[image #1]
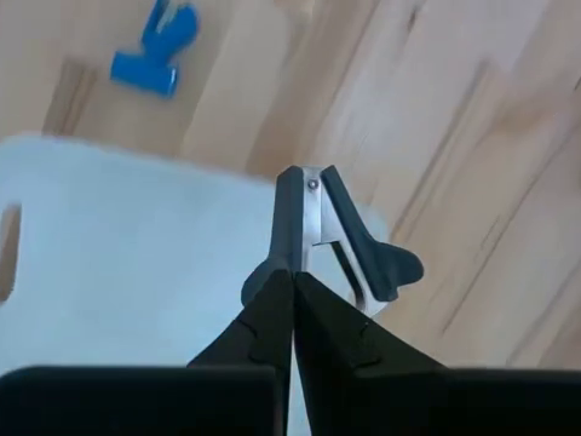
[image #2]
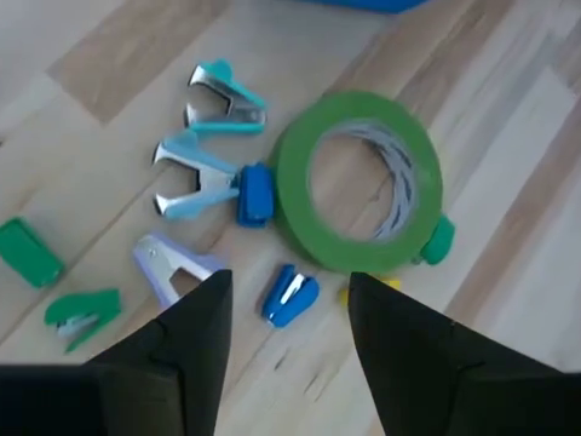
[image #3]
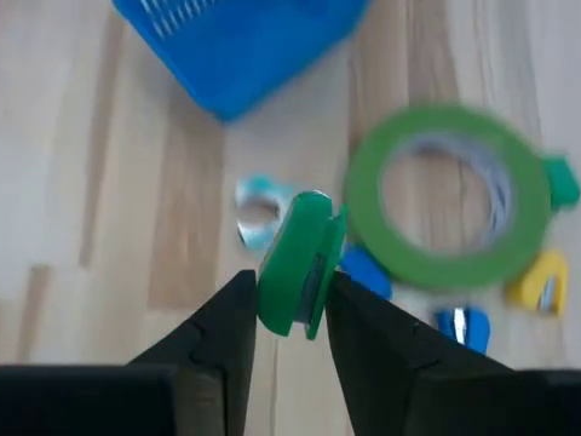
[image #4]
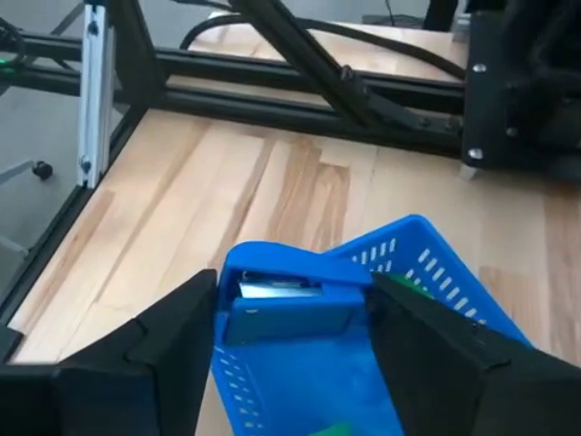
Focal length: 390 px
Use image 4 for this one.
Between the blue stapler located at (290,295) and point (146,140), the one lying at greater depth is point (146,140).
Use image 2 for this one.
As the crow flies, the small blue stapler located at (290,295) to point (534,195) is 23.5 centimetres.
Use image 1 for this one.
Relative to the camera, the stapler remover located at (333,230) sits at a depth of 13.6 centimetres.
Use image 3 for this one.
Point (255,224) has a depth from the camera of 25.3 centimetres.
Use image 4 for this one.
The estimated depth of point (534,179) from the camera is 33.1 centimetres.
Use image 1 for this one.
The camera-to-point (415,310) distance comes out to 29.6 centimetres.
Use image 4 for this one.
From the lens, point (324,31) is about 44.5 centimetres away.
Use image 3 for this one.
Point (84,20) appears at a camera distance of 30.8 centimetres.
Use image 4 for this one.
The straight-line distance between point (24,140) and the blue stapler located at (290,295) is 178.1 centimetres.
